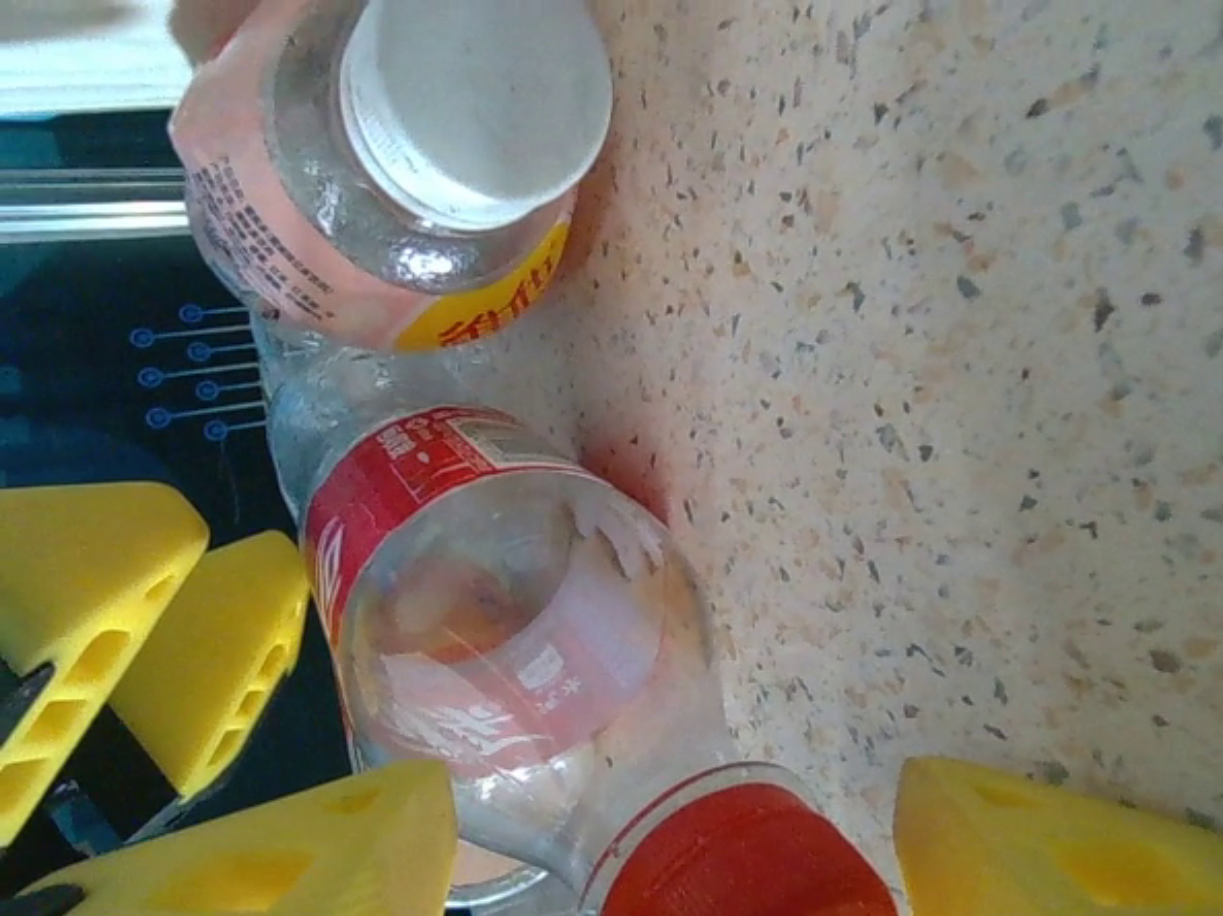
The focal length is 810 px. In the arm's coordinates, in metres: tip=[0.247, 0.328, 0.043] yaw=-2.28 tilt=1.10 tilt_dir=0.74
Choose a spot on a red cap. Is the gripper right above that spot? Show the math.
Red cap: pixel (745, 892)
Where the gripper would land: (679, 801)
Gap right in the image ≈ 0.014 m
Gap up in the image ≈ -0.001 m
Image right, in the arm's axes = (cos(yaw), sin(yaw)) = (cos(-2.28), sin(-2.28)) = (-0.651, -0.759)
Image up, in the arm's axes = (-sin(yaw), cos(yaw)) = (0.759, -0.651)
Move = gap right · image right + gap up · image up = 0.014 · (-0.651, -0.759) + (-0.001) · (0.759, -0.651) = (-0.010, -0.010) m
Goal = tip + move = (0.247, 0.328) + (-0.010, -0.010) = (0.237, 0.318) m
Distance to move = √((-0.010)² + (-0.010)²) = 0.014 m
Lined up (within 0.02 m)? 0.014 < 0.02, so yes
